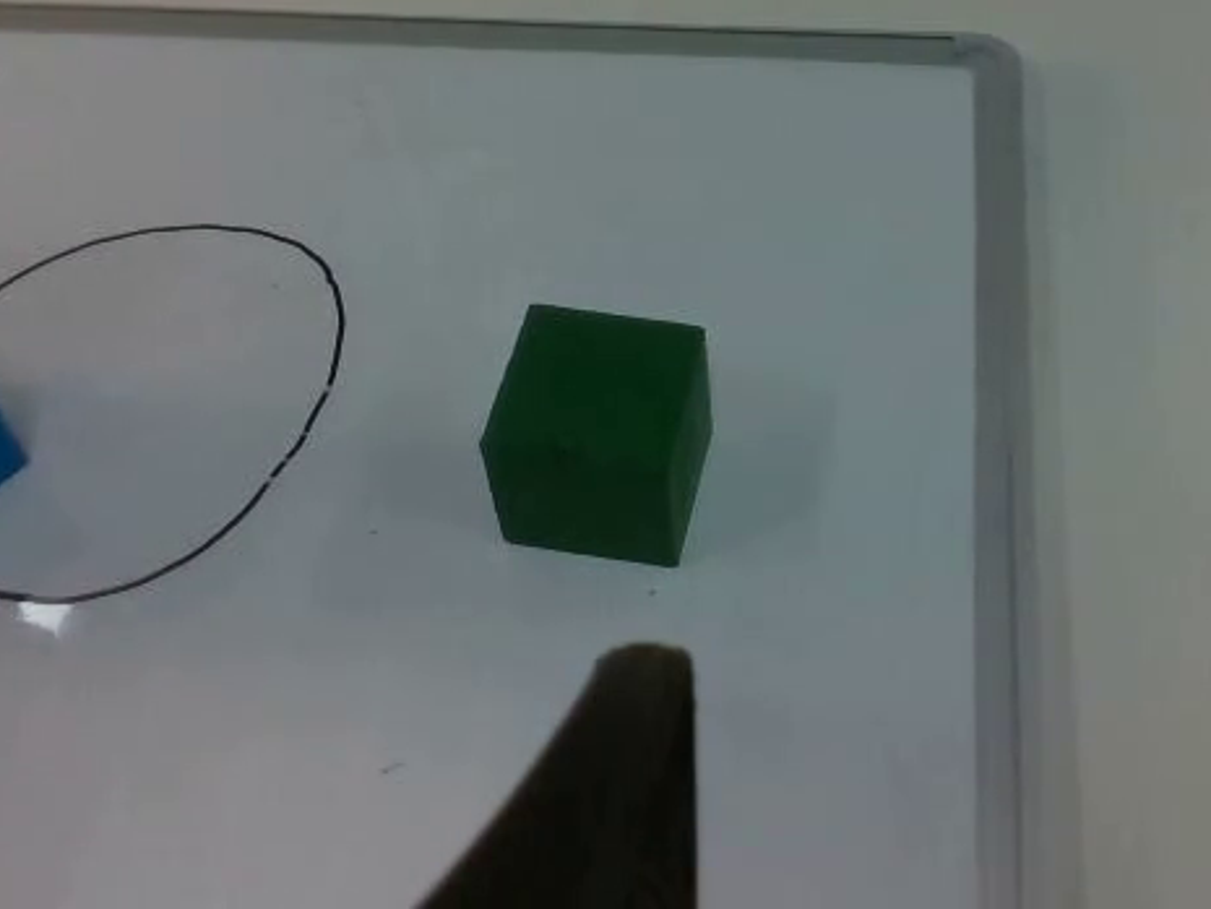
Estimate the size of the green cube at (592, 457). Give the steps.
Actual size ≈ 6.5 cm
Edge pixels: (578, 552), (615, 312)
Apparent size = √((615 − 578)² + (552 − 312)²) = 243 px
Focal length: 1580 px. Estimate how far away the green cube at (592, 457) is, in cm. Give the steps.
Distance = focal length × actual size / apparent size = 1580 × 6.5 / 243 = 42.3 cm
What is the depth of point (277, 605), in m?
0.427
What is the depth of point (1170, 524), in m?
0.437
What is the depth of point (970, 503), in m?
0.441
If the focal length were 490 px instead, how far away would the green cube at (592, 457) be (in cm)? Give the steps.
Distance = focal length × actual size / apparent size = 490 × 6.5 / 243 = 13.1 cm
